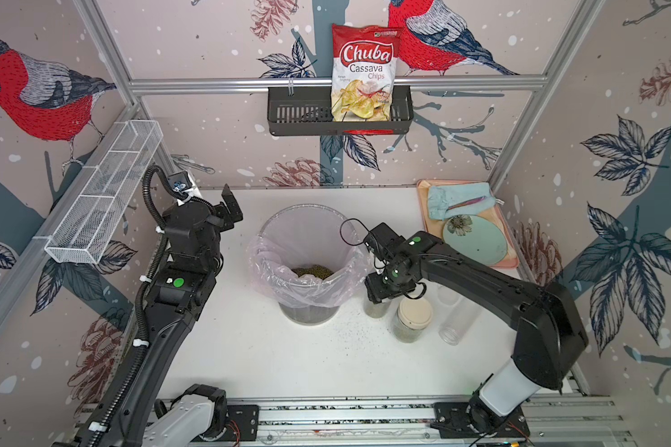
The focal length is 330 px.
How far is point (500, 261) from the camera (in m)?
1.002
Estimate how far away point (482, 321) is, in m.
0.899
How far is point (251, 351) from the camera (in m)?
0.859
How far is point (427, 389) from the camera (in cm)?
80.4
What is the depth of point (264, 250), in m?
0.733
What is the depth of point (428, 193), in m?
1.202
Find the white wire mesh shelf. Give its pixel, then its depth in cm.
(130, 146), 92.4 cm
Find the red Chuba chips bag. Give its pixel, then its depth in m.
(361, 89), 0.890 m
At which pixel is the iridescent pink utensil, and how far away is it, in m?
(463, 203), 1.204 m
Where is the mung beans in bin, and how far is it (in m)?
(317, 271), 0.997 m
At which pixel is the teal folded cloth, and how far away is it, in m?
(447, 200), 1.185 m
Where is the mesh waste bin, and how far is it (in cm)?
(298, 316), 86.0 cm
